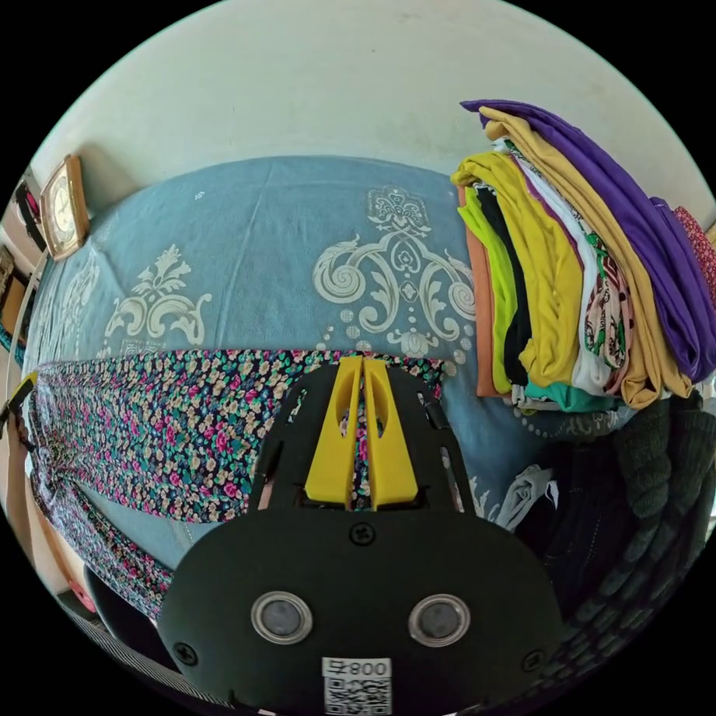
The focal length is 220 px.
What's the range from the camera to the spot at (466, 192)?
The camera is 23.6cm from the spot at (466, 192).
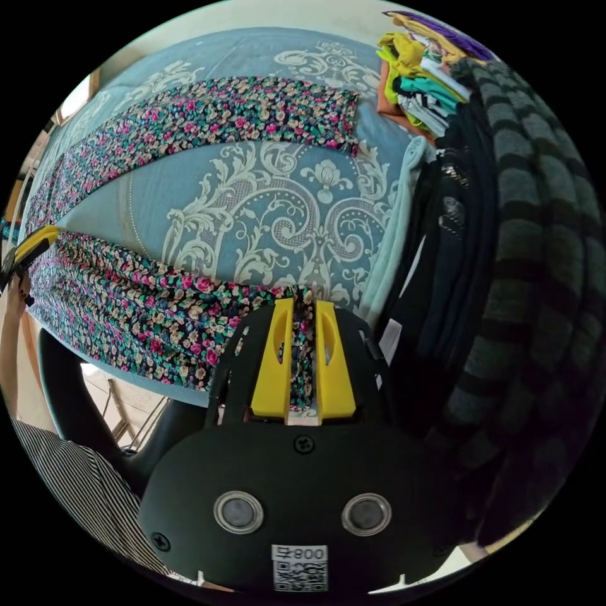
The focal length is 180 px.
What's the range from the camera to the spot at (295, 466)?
The camera is 3.9cm from the spot at (295, 466).
